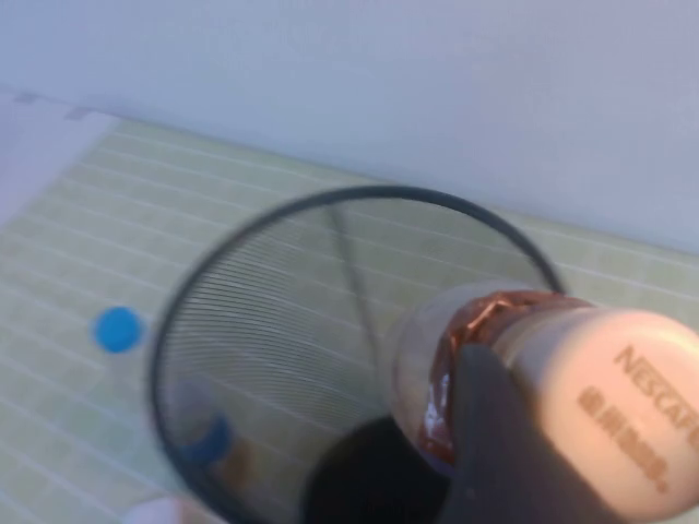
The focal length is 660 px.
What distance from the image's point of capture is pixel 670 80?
55.1cm

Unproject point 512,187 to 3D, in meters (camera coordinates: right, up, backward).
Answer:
(0.182, 0.098, -0.730)

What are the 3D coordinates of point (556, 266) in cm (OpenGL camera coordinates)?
(22.3, 1.0, -71.1)

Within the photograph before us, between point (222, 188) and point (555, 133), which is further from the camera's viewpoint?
point (222, 188)

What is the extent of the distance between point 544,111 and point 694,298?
23.3cm

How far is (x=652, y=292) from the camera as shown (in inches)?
26.20

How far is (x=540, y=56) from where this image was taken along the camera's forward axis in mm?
592

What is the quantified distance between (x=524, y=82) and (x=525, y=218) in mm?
190

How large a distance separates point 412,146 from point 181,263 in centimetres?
30.8

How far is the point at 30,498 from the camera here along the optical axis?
2.075 feet

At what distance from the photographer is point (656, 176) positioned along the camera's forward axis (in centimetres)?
62.9

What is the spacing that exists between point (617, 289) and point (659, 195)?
0.329 ft

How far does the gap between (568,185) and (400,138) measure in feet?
0.626

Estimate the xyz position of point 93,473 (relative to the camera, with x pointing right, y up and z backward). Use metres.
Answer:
(-0.241, -0.188, -0.635)

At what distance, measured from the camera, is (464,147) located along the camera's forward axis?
0.717 m

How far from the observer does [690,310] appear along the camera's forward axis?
2.108ft

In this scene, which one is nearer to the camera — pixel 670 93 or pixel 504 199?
pixel 670 93

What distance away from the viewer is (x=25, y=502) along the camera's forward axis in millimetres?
630

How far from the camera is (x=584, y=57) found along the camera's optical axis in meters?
0.573

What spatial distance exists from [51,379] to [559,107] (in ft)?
1.940
